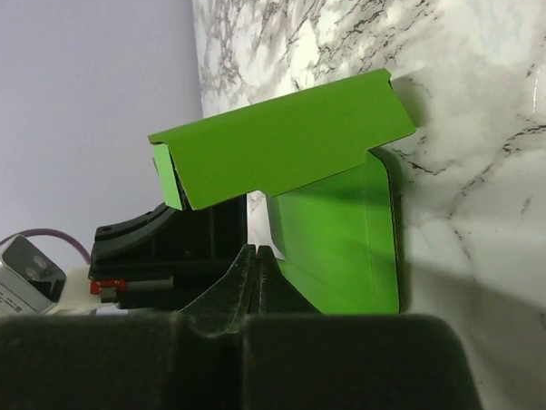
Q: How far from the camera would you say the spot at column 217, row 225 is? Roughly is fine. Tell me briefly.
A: Depth: 247 millimeters.
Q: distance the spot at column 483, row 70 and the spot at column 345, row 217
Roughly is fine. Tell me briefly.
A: Looks like 93 millimeters.
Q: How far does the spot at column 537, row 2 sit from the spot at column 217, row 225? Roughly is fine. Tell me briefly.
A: Roughly 202 millimeters in a straight line.
